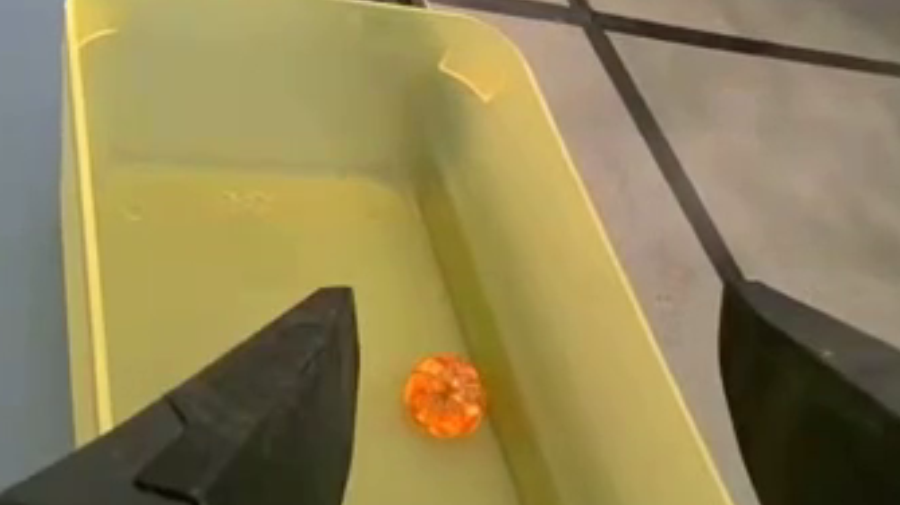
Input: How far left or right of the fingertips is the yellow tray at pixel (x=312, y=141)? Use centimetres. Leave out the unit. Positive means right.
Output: -5.4
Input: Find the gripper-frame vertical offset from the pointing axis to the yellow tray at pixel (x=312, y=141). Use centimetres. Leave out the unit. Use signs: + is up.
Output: -2.8
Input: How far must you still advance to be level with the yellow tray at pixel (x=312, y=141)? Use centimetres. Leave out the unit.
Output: 16.9
